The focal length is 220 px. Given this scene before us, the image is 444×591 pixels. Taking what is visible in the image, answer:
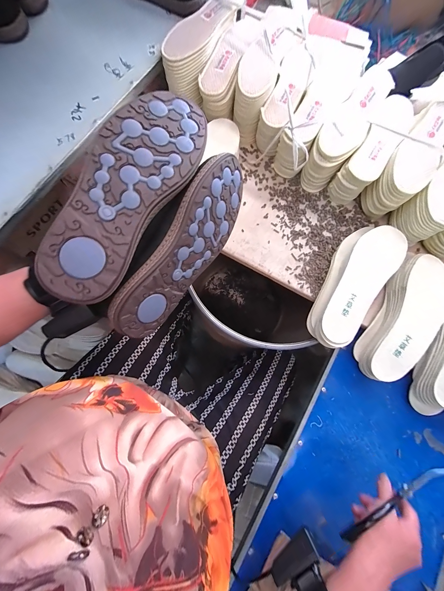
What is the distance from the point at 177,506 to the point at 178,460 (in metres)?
0.035

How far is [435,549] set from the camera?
1.260 feet

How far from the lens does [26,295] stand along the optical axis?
27.5cm

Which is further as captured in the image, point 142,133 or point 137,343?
point 137,343

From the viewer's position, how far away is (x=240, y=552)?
377mm

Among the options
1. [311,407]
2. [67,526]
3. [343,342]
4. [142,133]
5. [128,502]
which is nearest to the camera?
[67,526]

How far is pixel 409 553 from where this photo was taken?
0.912 feet

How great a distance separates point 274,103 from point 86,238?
47.0 cm

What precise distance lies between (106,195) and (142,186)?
0.038 meters

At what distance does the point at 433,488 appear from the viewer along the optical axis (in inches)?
16.06

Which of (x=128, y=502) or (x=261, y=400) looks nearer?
(x=128, y=502)

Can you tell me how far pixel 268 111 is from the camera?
0.450 meters

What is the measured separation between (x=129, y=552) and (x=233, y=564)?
1.132ft

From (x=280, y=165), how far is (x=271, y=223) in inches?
5.34

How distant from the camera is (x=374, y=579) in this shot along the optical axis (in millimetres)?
264

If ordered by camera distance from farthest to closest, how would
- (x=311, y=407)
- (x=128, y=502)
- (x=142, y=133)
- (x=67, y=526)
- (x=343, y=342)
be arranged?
1. (x=311, y=407)
2. (x=343, y=342)
3. (x=142, y=133)
4. (x=128, y=502)
5. (x=67, y=526)

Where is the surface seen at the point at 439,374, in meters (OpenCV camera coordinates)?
(0.379, 0.139, 0.388)

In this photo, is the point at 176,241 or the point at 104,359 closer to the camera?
the point at 176,241

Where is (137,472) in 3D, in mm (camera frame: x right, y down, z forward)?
(-76, 159, 199)

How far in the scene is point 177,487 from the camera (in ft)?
0.692

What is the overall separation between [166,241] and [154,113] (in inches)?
5.59

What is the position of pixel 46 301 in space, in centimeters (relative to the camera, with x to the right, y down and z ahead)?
(-22.2, 0.7, 28.2)

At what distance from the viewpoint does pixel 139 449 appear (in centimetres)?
22.4
